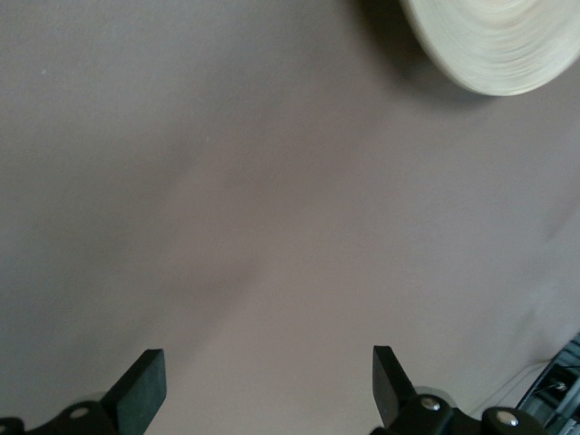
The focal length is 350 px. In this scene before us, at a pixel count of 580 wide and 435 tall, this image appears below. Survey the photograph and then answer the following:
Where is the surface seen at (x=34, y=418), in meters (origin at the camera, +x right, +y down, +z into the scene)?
(-0.181, 0.138, 0.244)

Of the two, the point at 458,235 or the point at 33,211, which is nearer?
the point at 33,211

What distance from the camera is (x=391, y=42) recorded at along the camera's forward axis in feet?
0.932

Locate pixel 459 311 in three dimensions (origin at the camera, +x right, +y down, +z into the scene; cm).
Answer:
(21.7, 11.7, 45.6)

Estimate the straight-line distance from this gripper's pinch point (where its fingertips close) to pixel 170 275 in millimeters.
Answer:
125

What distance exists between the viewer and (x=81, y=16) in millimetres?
190

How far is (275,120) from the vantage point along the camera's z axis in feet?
0.851

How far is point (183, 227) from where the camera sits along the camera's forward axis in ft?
0.828

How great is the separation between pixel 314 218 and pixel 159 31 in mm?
177

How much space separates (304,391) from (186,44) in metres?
0.333

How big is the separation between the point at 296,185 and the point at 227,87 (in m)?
0.091

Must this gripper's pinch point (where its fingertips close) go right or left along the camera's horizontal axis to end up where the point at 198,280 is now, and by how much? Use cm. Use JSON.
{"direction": "left", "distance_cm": 6.3}

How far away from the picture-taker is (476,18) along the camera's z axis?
29.1cm

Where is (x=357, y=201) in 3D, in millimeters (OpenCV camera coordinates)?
(59, -18, 320)

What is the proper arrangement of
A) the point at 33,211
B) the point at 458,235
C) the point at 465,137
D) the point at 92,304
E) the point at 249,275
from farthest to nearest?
the point at 458,235
the point at 465,137
the point at 249,275
the point at 92,304
the point at 33,211

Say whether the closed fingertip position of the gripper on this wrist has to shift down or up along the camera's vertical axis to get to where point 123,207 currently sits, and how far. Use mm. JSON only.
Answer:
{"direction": "up", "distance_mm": 72}

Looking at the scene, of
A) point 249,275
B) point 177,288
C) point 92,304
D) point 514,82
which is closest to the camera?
point 92,304

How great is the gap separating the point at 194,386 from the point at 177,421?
1.44 inches

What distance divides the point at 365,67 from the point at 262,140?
105 mm

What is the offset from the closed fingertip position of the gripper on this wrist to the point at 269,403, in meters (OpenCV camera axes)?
(-0.013, 0.119, 0.183)

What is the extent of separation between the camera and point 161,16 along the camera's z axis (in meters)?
0.207

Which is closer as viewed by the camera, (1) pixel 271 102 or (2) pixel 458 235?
(1) pixel 271 102

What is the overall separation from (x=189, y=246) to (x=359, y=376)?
0.859 ft

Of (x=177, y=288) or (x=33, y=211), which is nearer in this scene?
(x=33, y=211)

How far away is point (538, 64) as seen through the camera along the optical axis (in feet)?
1.069

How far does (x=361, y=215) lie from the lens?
32.6cm

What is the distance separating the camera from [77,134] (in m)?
0.205
